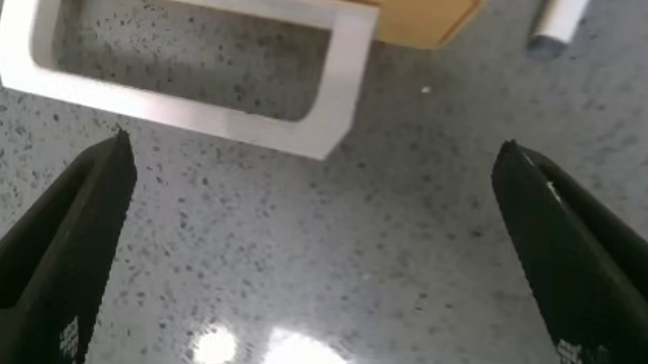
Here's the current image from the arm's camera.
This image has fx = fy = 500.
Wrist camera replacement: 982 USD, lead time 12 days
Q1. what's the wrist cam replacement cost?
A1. 982 USD

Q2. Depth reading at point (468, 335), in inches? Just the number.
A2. 9.1

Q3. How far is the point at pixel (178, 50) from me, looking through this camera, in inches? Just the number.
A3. 9.0

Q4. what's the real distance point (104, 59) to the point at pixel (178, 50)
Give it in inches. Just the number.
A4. 1.4

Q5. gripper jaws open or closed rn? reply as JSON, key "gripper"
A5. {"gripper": "open"}

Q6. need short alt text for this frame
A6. Gripper above a speckled grey surface with a white frame

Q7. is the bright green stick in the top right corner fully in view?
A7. No, and the stick there is white with a dark tip, not green.

